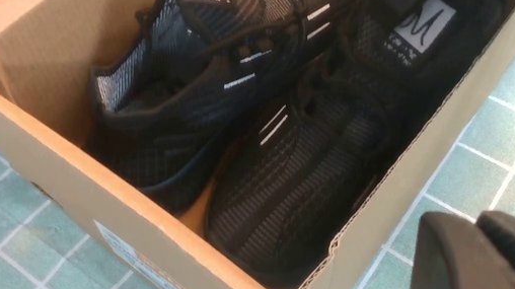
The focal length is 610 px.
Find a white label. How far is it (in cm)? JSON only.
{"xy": [421, 28], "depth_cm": 35.2}
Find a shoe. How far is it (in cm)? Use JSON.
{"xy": [223, 43], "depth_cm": 37.2}
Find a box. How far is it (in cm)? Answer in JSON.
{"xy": [20, 53], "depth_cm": 34.9}
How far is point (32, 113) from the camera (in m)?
0.380
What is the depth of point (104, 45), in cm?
40.3
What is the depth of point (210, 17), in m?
0.368
